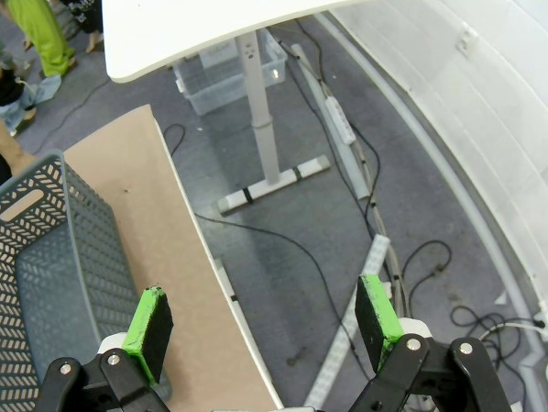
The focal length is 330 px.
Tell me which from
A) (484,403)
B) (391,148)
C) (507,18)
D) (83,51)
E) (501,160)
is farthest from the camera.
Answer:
(83,51)

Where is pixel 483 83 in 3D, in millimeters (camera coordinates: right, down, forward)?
(737, -441, 957)

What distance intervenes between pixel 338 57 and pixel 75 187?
1.708 metres

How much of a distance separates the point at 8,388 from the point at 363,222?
1.265m

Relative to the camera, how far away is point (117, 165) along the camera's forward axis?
0.449 metres

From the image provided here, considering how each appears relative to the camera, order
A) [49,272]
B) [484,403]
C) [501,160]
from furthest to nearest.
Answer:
1. [501,160]
2. [49,272]
3. [484,403]

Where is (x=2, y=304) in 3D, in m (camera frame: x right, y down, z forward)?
(-0.378, 0.132, 0.336)

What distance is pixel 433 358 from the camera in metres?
0.087

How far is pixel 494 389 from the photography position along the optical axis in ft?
0.220

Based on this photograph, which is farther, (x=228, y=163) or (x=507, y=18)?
(x=228, y=163)

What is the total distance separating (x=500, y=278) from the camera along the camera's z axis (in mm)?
1158

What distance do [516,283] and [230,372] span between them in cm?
134.2

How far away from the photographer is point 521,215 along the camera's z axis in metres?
1.022

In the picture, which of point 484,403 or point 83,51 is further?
point 83,51

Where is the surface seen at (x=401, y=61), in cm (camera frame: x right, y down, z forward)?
(59.7, -68.2, 138.3)

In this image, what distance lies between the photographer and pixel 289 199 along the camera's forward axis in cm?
138.4

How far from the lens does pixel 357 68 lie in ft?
5.461

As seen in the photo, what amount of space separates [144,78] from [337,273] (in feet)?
5.018

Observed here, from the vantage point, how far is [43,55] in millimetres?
1721

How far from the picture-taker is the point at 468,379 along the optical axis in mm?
73

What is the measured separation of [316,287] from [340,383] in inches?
14.76

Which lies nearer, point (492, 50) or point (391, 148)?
point (492, 50)

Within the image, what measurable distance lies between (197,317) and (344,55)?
173.4 cm
